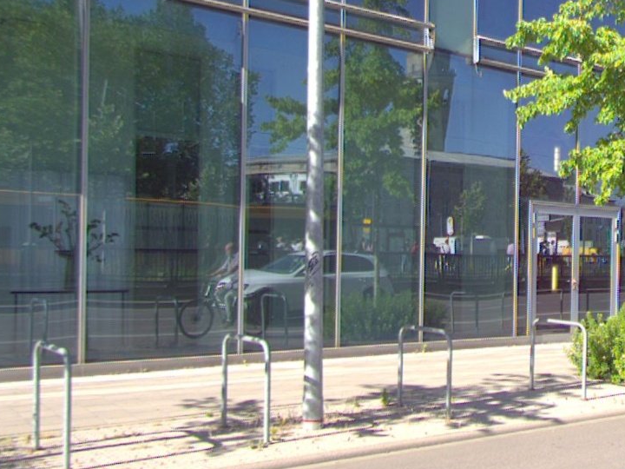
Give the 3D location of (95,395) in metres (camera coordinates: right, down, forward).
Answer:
(-2.17, 1.60, 9.33)

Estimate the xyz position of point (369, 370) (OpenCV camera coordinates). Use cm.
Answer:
(75, 169, 1113)

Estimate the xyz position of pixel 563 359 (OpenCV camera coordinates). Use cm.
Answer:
(371, 177, 1228)

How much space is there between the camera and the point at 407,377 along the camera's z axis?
10.7 m

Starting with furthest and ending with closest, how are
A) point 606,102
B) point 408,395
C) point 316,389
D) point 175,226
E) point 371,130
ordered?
point 175,226 > point 371,130 > point 606,102 > point 316,389 > point 408,395

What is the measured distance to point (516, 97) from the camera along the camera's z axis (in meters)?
12.4

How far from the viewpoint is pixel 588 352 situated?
11.2 metres

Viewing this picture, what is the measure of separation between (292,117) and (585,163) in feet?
26.1

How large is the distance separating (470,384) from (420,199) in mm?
3768

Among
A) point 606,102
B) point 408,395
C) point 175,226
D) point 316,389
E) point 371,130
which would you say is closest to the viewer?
point 408,395

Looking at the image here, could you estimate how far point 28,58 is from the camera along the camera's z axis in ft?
34.3

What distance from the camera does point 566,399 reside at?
9.19 meters

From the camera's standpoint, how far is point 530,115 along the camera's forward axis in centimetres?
1157

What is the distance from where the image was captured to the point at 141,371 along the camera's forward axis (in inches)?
429

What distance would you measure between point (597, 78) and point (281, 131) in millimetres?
7454

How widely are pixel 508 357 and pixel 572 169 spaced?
298 centimetres

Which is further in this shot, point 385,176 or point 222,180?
point 385,176

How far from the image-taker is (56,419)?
8.37 metres

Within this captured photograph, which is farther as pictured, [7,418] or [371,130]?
[371,130]

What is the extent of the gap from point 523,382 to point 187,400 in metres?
4.06

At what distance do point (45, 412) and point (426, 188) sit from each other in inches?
263

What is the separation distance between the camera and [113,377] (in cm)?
1053

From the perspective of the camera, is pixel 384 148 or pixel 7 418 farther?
pixel 384 148
